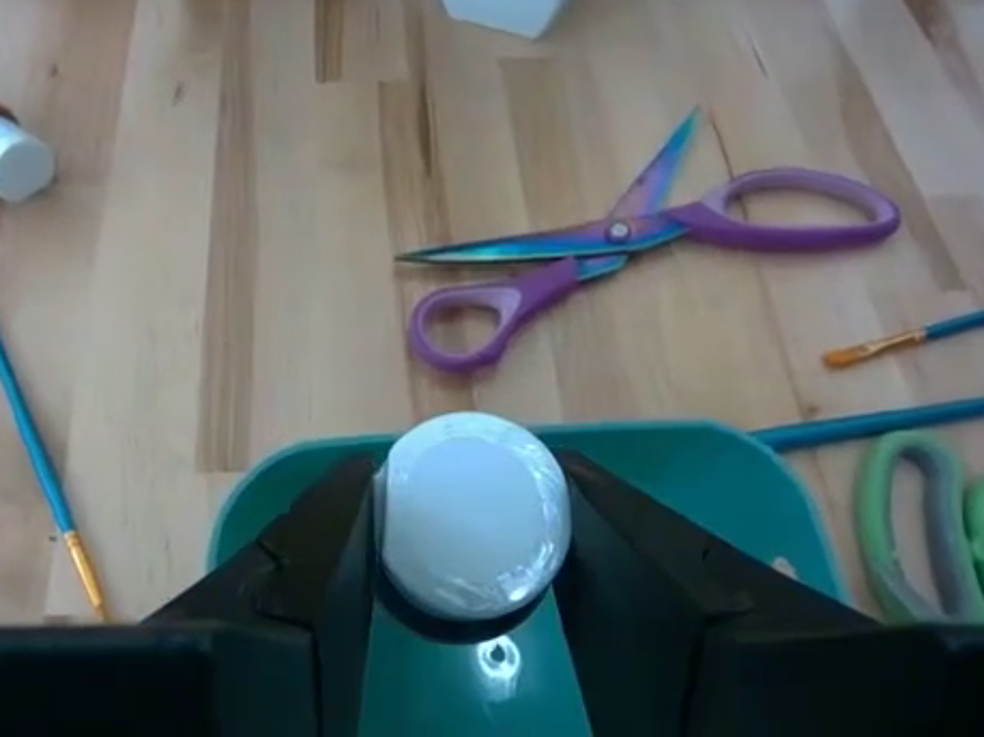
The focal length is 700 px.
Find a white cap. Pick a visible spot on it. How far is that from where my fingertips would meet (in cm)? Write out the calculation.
Where the fingertips would meet: pixel (464, 478), depth ≈ 11.0 cm
White cap: pixel (473, 576), depth ≈ 8.6 cm
Forward = object depth − fingertip depth = 8.6 − 11.0 = -2.4 cm
Right of the fingertips ≈ -0.1 cm
Down from the fingertips ≈ 0.8 cm
Distance = √(forward² + right² + down²) = √((-2.4)² + (-0.1)² + 0.8²) = 2.5 cm
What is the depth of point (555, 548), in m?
0.088
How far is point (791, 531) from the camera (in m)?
0.184
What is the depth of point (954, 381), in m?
0.264
